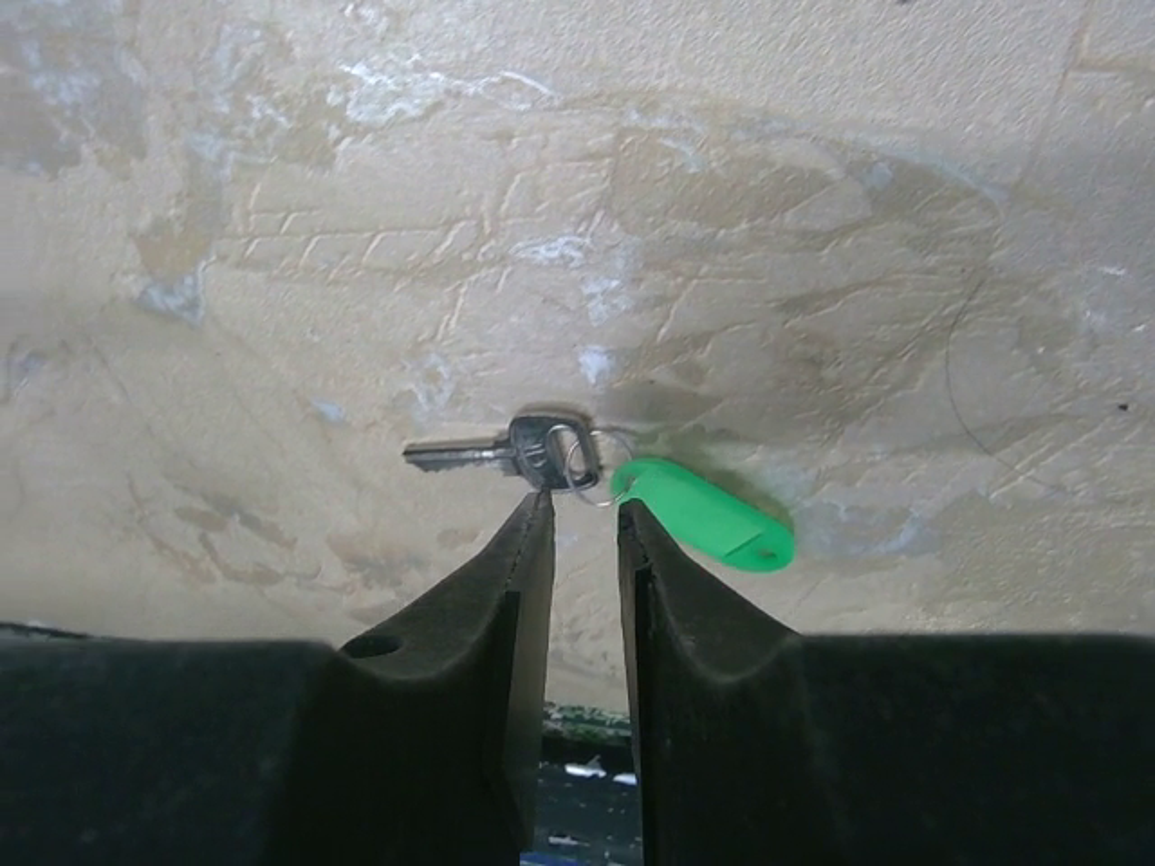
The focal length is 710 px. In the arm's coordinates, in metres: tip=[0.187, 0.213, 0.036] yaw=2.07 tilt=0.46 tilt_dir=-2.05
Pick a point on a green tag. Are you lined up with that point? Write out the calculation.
Green tag: pixel (708, 518)
Going straight down, the gripper lands at: (614, 453)
Offset right in the picture: about 0.025 m
Offset up in the picture: about -0.013 m
Picture right, in the arm's axes = (cos(yaw), sin(yaw)) = (cos(2.07), sin(2.07)) = (-0.479, 0.878)
Picture up, in the arm's axes = (-sin(yaw), cos(yaw)) = (-0.878, -0.479)
Move = offset right * picture right + offset up * picture up = 0.025 * (-0.479, 0.878) + (-0.013) * (-0.878, -0.479) = (-0.001, 0.028) m
New position = tip + move = (0.187, 0.213) + (-0.001, 0.028) = (0.186, 0.241) m
Distance to move = sqrt((-0.001)^2 + 0.028^2) = 0.028 m
Lined up (within 0.02 m)? 0.028 >= 0.02, so no
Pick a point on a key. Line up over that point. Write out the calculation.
Key: pixel (535, 446)
Going straight down, the gripper lands at: (614, 453)
Offset right in the picture: about -0.019 m
Offset up in the picture: about 0.000 m
Picture right, in the arm's axes = (cos(yaw), sin(yaw)) = (cos(2.07), sin(2.07)) = (-0.479, 0.878)
Picture up, in the arm's axes = (-sin(yaw), cos(yaw)) = (-0.878, -0.479)
Move = offset right * picture right + offset up * picture up = -0.019 * (-0.479, 0.878) + 0.000 * (-0.878, -0.479) = (0.009, -0.017) m
New position = tip + move = (0.187, 0.213) + (0.009, -0.017) = (0.196, 0.196) m
Distance to move = sqrt(0.009^2 + (-0.017)^2) = 0.019 m
Lined up before the move (within 0.02 m)? 0.019 < 0.02, so yes
